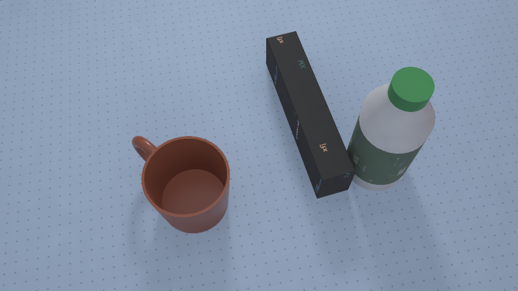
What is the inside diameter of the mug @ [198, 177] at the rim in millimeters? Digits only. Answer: 67
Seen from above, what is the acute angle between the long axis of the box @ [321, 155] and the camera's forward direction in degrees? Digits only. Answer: 16
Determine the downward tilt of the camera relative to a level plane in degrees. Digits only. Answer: 63
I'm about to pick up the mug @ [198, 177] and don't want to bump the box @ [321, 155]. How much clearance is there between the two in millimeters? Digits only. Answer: 73
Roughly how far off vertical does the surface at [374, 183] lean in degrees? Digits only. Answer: 0
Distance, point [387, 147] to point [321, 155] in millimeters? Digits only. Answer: 64
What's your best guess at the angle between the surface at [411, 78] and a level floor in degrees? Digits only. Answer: 0
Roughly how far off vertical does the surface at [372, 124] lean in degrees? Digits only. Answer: 30
